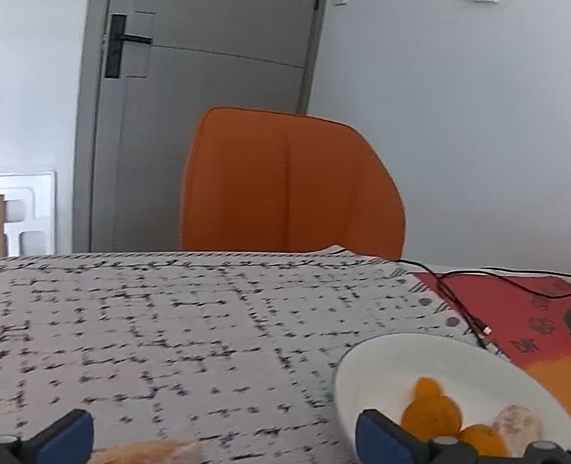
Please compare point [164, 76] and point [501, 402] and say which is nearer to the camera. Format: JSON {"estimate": "point [501, 402]"}
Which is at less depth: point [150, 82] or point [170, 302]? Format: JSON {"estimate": "point [170, 302]"}
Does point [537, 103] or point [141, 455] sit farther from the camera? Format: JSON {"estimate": "point [537, 103]"}
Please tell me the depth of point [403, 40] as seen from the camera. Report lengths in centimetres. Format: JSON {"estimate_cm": 118.3}
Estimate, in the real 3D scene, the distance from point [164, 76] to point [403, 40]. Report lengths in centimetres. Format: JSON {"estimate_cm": 79.2}
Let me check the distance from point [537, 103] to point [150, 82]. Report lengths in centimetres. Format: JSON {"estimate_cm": 119.2}
